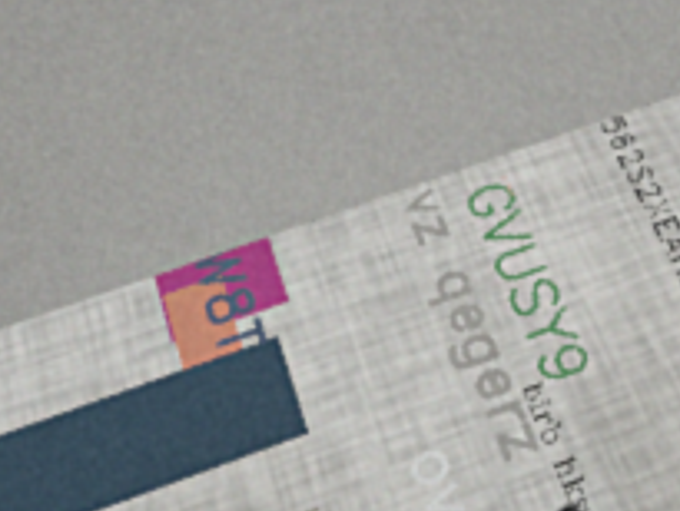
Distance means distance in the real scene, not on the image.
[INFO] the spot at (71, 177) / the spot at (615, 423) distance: 1185 millimeters.
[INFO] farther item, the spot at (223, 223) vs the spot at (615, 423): The spot at (223, 223).
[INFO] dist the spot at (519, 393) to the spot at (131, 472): 133 millimeters.
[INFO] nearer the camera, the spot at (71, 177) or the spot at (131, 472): The spot at (131, 472).
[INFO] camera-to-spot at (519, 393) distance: 347 millimeters.
